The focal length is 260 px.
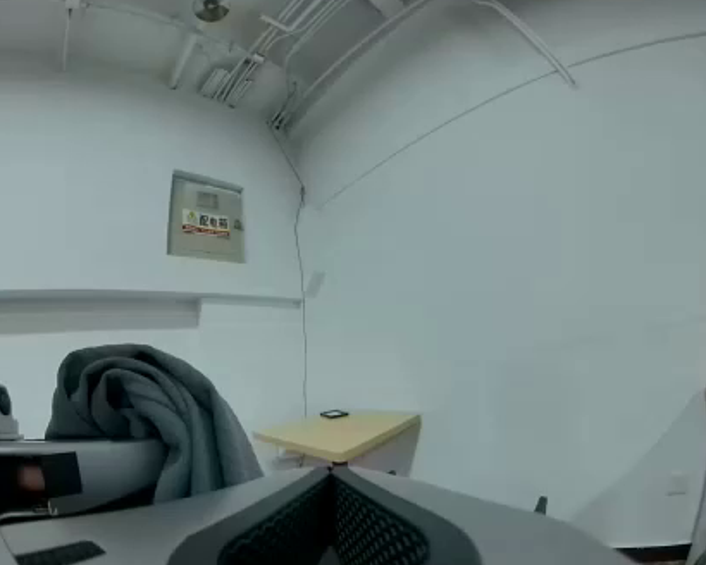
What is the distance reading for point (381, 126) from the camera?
1.440m

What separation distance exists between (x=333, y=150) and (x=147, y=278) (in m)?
1.339

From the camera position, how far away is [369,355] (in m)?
1.323

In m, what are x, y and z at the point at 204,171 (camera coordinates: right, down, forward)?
(-0.836, -0.664, 1.353)

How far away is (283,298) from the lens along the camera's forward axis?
148.6 cm

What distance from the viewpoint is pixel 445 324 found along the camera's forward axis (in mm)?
1084

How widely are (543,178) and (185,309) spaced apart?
66.74 inches

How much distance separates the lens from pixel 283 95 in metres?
1.738

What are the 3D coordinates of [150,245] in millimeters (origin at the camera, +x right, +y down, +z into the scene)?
(-930, -206, 1036)

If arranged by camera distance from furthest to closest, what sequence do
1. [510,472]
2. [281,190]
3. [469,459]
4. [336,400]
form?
1. [281,190]
2. [336,400]
3. [469,459]
4. [510,472]

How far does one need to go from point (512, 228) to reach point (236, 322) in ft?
4.420

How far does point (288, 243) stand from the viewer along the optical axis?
1.626 metres

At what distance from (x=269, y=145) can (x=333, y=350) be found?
1.510 m

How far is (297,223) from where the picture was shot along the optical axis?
1.729 metres

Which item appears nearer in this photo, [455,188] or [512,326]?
[512,326]

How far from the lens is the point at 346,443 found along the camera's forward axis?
29.86 inches

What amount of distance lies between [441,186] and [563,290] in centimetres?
67.6

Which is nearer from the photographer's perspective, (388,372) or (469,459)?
(469,459)

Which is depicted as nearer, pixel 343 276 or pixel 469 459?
pixel 469 459

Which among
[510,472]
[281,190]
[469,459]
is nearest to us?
[510,472]

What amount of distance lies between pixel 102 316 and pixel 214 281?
55.9 centimetres

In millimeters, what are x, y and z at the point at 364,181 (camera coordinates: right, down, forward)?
(65, -577, 1481)

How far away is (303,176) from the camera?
6.078ft
